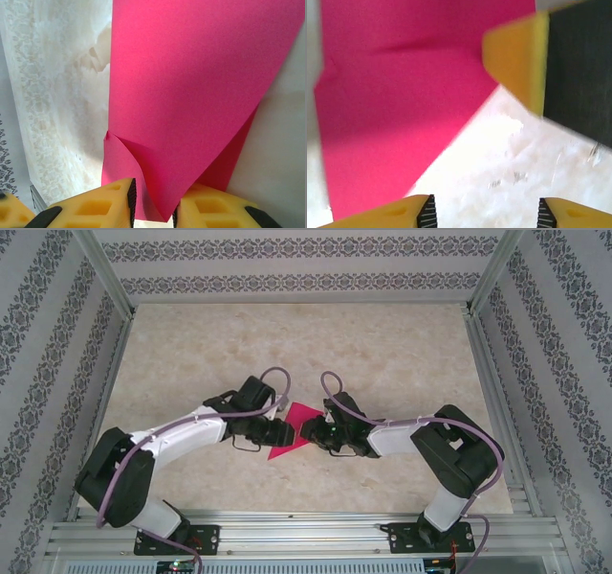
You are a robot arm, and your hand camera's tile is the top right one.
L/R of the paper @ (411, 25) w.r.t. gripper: left
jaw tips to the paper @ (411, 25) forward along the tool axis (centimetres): 6.9
